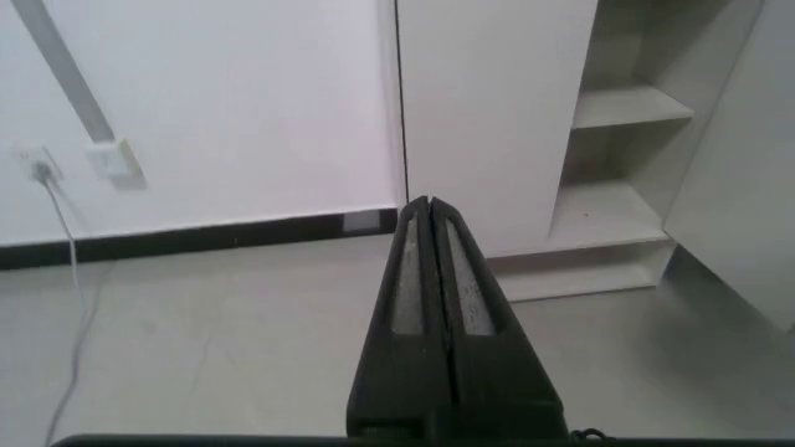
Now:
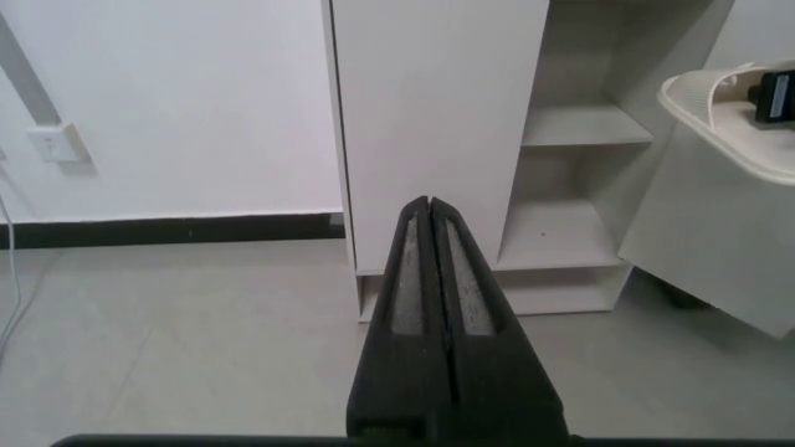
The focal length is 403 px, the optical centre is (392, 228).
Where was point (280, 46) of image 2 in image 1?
[323, 51]
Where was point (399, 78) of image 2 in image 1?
[459, 71]
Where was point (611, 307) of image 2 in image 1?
[656, 282]
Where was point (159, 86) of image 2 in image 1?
[208, 97]
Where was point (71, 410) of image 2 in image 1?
[150, 411]
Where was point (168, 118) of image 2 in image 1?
[216, 128]
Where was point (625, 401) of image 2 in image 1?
[681, 371]
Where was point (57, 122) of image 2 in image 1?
[112, 139]
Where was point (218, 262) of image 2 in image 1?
[266, 265]
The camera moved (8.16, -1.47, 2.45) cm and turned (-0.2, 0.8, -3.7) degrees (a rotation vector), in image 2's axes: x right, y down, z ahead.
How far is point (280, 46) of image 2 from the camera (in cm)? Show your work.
Same point in image 1: (323, 51)
Lens distortion: small
Corrected for the turn = (323, 51) rotated by (0.2, -0.8, 3.7) degrees = (329, 45)
Shift in x = 329 - 280 = 49 px
Pixels from centre = 329 - 392 = -63 px
Depth = (focal length · move right - pixels from centre · move ahead) / shift = (403 · 8.16 - (-63) · 2.45) / 49 = (3288.48 - (-154.35)) / 49 = 3442.83 / 49 = 70.3 cm
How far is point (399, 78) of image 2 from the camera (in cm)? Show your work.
Same point in image 1: (459, 71)
Lens distortion: small
Corrected for the turn = (459, 71) rotated by (0.2, -0.8, 3.7) degrees = (463, 74)
Shift in x = 463 - 399 = 64 px
Pixels from centre = 463 - 392 = 71 px
Depth = (focal length · move right - pixels from centre · move ahead) / shift = (403 · 8.16 - 71 · 2.45) / 64 = (3288.48 - 173.95) / 64 = 3114.53 / 64 = 48.7 cm
